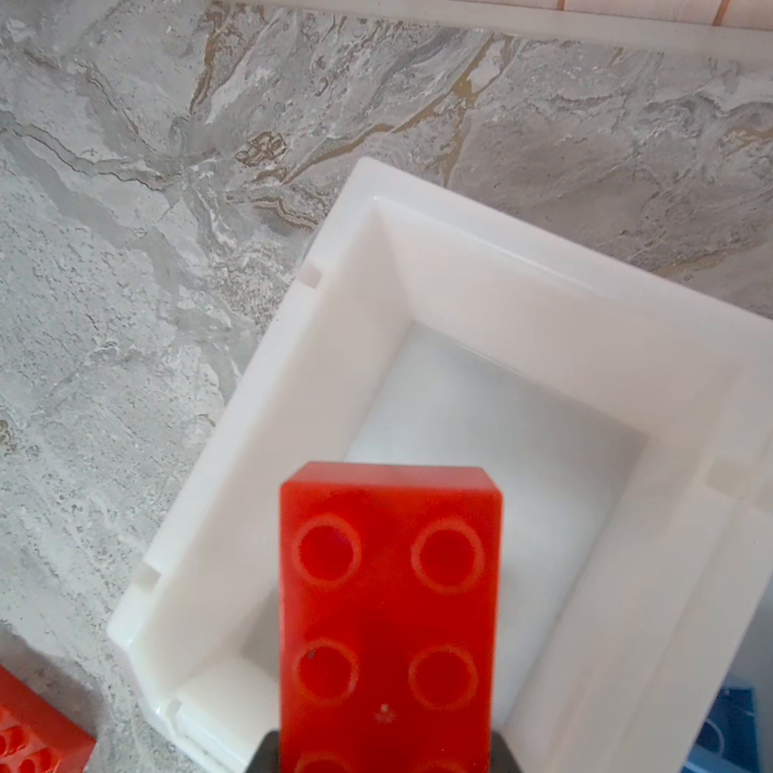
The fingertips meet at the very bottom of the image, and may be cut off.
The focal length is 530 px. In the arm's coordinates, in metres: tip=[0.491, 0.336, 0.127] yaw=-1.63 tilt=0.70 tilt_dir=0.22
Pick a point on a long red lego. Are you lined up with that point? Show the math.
Long red lego: at (391, 651)
Going straight down, the gripper lands at: (375, 761)
Gap right in the picture: about 0.008 m
Gap up in the picture: about 0.020 m
Picture right, in the arm's axes = (cos(yaw), sin(yaw)) = (cos(-1.63), sin(-1.63)) = (-0.059, -0.998)
Picture up, in the arm's axes = (-sin(yaw), cos(yaw)) = (0.998, -0.059)
Move = gap right * picture right + gap up * picture up = 0.008 * (-0.059, -0.998) + 0.020 * (0.998, -0.059) = (0.019, -0.009) m
New position = tip + move = (0.491, 0.336) + (0.019, -0.009) = (0.510, 0.327) m
Length of the move = sqrt(0.019^2 + (-0.009)^2) = 0.021 m
Lined up (within 0.02 m)? 0.021 >= 0.02, so no
